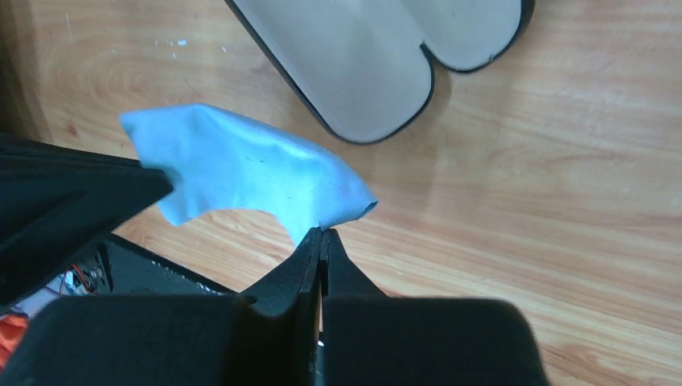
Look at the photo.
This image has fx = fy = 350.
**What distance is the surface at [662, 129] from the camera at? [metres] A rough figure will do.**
0.14m

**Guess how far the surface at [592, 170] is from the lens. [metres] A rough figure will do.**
0.16m

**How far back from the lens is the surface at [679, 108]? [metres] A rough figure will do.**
0.14m

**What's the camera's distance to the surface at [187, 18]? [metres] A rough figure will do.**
0.23m

